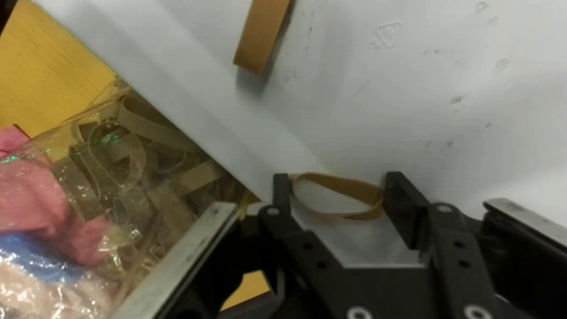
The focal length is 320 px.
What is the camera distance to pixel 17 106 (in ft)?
1.278

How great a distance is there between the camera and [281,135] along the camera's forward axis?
0.539 feet

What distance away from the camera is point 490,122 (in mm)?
147

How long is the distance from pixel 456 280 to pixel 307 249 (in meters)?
0.038

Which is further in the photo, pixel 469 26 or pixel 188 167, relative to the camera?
pixel 188 167

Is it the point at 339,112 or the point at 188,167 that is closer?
the point at 339,112

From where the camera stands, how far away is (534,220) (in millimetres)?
110

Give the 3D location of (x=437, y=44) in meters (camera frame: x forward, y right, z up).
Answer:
(0.133, 0.063, 0.047)

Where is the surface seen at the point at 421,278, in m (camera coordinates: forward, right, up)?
(0.088, 0.038, -0.032)

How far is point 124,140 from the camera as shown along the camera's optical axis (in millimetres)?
209

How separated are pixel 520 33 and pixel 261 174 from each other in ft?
0.424

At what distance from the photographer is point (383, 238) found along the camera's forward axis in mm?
190

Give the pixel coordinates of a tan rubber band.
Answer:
(354,190)

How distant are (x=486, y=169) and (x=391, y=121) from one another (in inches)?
2.14

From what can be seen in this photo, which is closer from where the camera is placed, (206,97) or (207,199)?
(206,97)

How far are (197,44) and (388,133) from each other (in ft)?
0.321

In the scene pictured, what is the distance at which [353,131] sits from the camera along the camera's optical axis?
158 millimetres

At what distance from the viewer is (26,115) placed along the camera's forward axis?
39.4cm
